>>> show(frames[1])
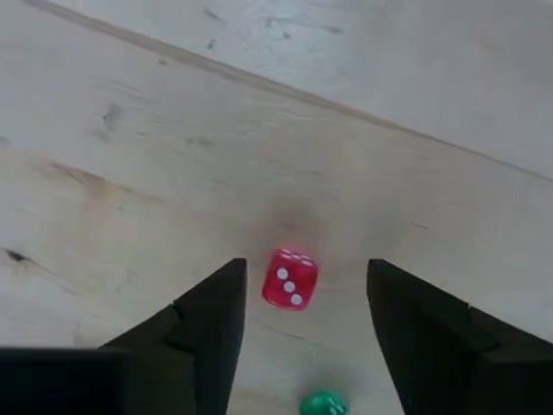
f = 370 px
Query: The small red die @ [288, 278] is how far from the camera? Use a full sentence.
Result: The camera depth at the small red die @ [288, 278] is 103 millimetres.
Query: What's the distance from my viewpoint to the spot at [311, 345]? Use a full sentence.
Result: The image puts the spot at [311, 345] at a depth of 120 millimetres.
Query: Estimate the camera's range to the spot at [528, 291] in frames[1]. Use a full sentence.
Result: From the lens, the spot at [528, 291] in frames[1] is about 115 millimetres away.
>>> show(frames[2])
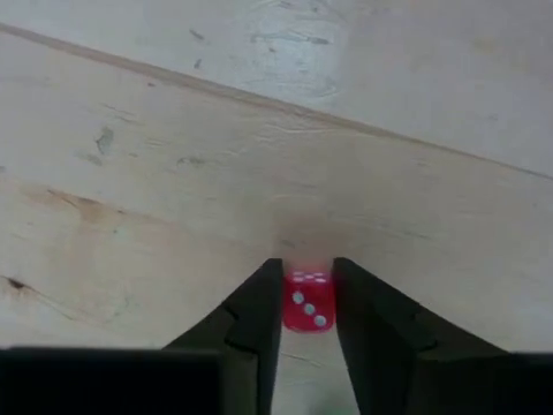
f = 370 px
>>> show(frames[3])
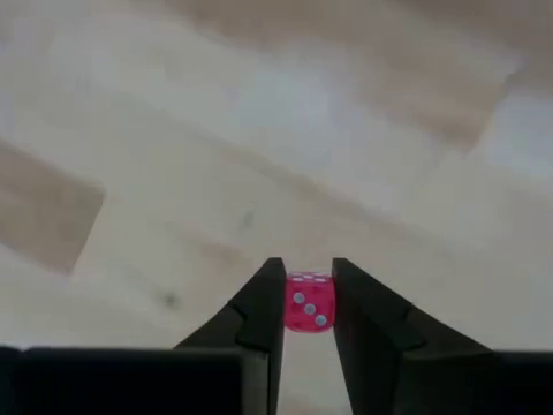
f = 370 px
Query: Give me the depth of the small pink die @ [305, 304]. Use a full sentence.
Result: In camera coordinates, the small pink die @ [305, 304] has a depth of 94 millimetres.
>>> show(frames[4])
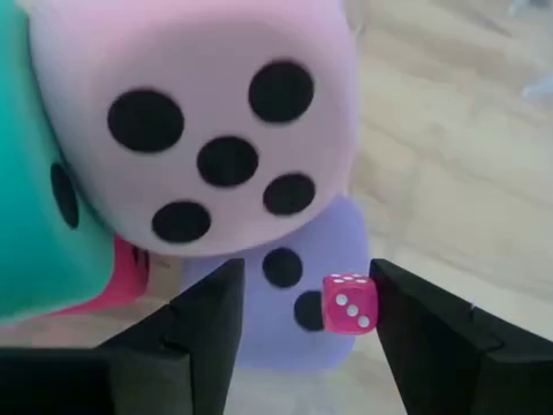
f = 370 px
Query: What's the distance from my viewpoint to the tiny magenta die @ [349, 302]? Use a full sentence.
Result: From where the picture was taken, the tiny magenta die @ [349, 302] is about 97 millimetres away.
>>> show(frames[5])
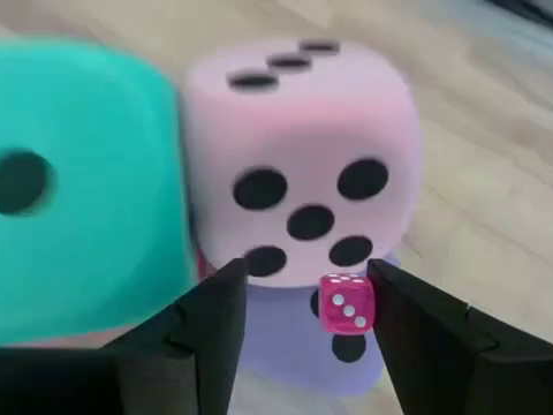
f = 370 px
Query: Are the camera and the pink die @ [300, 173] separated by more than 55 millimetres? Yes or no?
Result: yes
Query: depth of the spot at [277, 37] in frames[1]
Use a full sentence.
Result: The range from the camera to the spot at [277, 37] in frames[1] is 106 millimetres.
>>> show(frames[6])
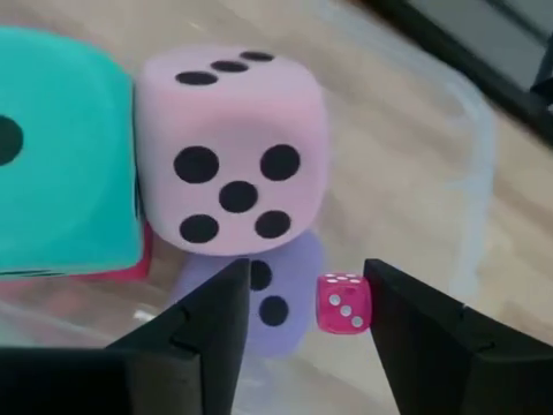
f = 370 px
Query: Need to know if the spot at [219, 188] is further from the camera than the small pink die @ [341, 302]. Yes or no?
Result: yes
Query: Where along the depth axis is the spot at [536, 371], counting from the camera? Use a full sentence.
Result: The spot at [536, 371] appears at a camera distance of 45 millimetres.
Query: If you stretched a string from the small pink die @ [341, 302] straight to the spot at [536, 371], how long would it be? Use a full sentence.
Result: Going straight from the small pink die @ [341, 302] to the spot at [536, 371] covers 55 millimetres.
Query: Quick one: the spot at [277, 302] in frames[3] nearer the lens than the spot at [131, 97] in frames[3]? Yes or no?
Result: yes
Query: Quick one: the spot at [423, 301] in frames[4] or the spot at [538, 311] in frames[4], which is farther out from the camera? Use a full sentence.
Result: As for the spot at [538, 311] in frames[4] and the spot at [423, 301] in frames[4], the farther away is the spot at [538, 311] in frames[4].
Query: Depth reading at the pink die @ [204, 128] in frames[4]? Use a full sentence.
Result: Measured from the camera, the pink die @ [204, 128] in frames[4] is 91 millimetres away.
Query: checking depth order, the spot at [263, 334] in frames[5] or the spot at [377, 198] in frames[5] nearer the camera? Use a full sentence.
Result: Of the spot at [263, 334] in frames[5] and the spot at [377, 198] in frames[5], the camera is closer to the spot at [377, 198] in frames[5].
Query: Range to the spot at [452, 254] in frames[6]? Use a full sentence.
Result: The spot at [452, 254] in frames[6] lies at roughly 347 millimetres from the camera.
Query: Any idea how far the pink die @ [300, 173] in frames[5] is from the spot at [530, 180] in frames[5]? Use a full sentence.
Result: The real-world distance between the pink die @ [300, 173] in frames[5] and the spot at [530, 180] in frames[5] is approximately 284 millimetres.
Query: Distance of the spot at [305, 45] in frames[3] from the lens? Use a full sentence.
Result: The camera sees the spot at [305, 45] in frames[3] at a depth of 171 millimetres.
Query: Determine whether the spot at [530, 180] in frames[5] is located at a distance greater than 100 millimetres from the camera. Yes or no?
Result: yes
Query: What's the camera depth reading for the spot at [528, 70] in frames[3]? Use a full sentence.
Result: Along the camera's viewing axis, the spot at [528, 70] in frames[3] is 167 millimetres out.
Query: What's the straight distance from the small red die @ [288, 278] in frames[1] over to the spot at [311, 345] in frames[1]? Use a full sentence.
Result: The vector from the small red die @ [288, 278] in frames[1] to the spot at [311, 345] in frames[1] has a length of 30 millimetres.
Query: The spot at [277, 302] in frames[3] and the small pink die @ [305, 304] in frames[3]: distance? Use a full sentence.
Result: The distance from the spot at [277, 302] in frames[3] to the small pink die @ [305, 304] in frames[3] is 20 millimetres.
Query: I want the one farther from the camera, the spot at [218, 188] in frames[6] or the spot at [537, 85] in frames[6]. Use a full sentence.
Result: Comparing how far the spot at [218, 188] in frames[6] and the spot at [537, 85] in frames[6] are from the camera, the farther is the spot at [537, 85] in frames[6].
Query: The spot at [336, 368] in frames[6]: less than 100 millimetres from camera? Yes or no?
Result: no
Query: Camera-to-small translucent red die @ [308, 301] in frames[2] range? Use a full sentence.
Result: The estimated depth of the small translucent red die @ [308, 301] in frames[2] from the camera is 98 millimetres.
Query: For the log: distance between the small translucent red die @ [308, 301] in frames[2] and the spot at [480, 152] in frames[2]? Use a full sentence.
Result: The actual distance between the small translucent red die @ [308, 301] in frames[2] and the spot at [480, 152] in frames[2] is close to 62 millimetres.
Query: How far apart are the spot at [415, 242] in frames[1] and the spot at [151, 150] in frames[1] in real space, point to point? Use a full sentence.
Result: As the crow flies, the spot at [415, 242] in frames[1] to the spot at [151, 150] in frames[1] is 84 millimetres.
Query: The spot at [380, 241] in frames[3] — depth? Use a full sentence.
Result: Along the camera's viewing axis, the spot at [380, 241] in frames[3] is 172 millimetres out.
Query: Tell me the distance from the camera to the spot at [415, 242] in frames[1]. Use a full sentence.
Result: The distance from the camera to the spot at [415, 242] in frames[1] is 114 millimetres.
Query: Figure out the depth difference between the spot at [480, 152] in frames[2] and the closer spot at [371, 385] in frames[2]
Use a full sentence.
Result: The distance from the camera to the spot at [480, 152] in frames[2] exceeds that to the spot at [371, 385] in frames[2] by 27 millimetres.
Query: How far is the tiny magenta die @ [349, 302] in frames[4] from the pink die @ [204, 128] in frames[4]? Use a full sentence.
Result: The direct distance between the tiny magenta die @ [349, 302] in frames[4] and the pink die @ [204, 128] in frames[4] works out to 57 millimetres.
